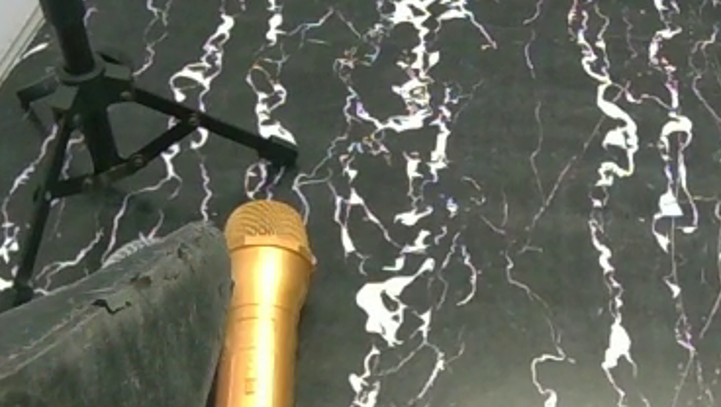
How far does the camera sit from the surface at (672, 2)? Report lengths in inches. Just the number. 25.0
How far does the camera sit from the surface at (696, 18)? Report lengths in inches. Just the number. 24.5
How far does the camera sit from the surface at (324, 159)? Report lengths in inches. Just the number. 20.6
How far does the camera sit from the surface at (659, 71)? Report lengths in inches. Just the number. 22.8
How far does the camera sit from the surface at (110, 20)? Report lengths in inches. Just the number. 23.9
How far does the camera sit from the surface at (177, 376)? Report lengths in inches. Just the number. 5.2
Depth reading at the surface at (261, 14)? Report lengths in inches. Just the number. 24.2
distance from the surface at (672, 2) to the surface at (696, 18)? Report lengths in inches. Just the number. 0.9
